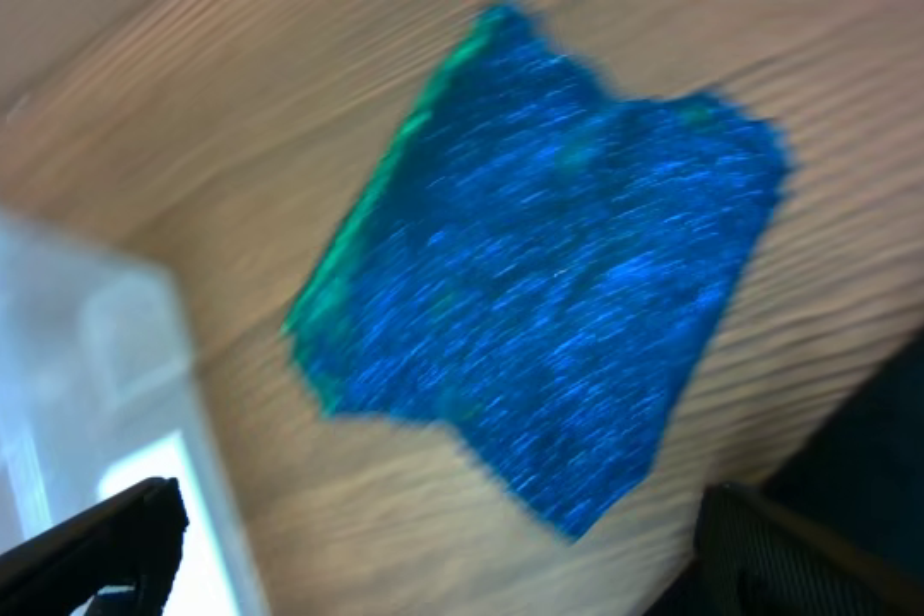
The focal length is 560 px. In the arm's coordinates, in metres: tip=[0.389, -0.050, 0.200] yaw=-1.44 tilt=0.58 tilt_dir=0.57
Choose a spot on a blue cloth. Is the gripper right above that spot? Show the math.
Blue cloth: at (507, 310)
Going straight down, the gripper lands at: (544, 408)
Offset right in the image ≈ -0.016 m
Offset up in the image ≈ 0.048 m
Image right, in the arm's axes = (cos(yaw), sin(yaw)) = (cos(-1.44), sin(-1.44)) = (0.130, -0.991)
Image up, in the arm's axes = (-sin(yaw), cos(yaw)) = (0.991, 0.130)
Move = offset right × image right + offset up × image up = -0.016 × (0.130, -0.991) + 0.048 × (0.991, 0.130) = (0.045, 0.022) m
New position = tip + move = (0.389, -0.050) + (0.045, 0.022) = (0.434, -0.028) m
Distance to move = √(0.045² + 0.022²) = 0.050 m
Lined up (within 0.02 m)? 0.050 ≥ 0.02, so no
